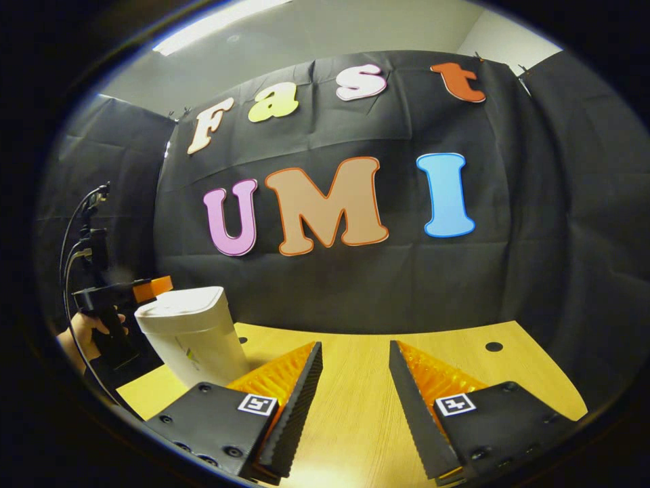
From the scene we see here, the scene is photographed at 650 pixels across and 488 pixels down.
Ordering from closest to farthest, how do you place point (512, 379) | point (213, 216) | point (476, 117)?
point (512, 379) < point (476, 117) < point (213, 216)

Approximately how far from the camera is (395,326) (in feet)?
1.954

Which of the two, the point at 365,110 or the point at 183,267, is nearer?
the point at 365,110

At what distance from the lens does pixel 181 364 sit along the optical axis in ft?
0.972

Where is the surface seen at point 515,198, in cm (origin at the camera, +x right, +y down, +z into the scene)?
(51.7, -16.6, 44.1)

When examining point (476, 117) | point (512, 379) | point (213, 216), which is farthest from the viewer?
point (213, 216)

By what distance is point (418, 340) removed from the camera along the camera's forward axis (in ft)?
1.686

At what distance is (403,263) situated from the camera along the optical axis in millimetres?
564

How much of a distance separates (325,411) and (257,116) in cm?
97.4

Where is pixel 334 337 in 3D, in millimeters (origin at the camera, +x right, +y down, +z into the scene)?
(24, 310, 601)

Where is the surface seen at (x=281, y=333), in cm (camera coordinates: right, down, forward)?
(-14.9, 32.4, 66.2)

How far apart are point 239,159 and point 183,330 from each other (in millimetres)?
627

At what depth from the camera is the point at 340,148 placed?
569 millimetres

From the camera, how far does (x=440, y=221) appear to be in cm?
52.0

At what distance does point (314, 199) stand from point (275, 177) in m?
0.153

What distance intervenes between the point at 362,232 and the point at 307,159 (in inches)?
11.24

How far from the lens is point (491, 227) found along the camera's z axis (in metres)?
0.475

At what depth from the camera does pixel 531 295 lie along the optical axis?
0.443 metres

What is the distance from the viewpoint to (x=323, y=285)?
642mm

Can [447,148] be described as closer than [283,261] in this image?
Yes

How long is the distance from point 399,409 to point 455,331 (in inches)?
14.05

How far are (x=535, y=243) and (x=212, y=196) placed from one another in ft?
3.498
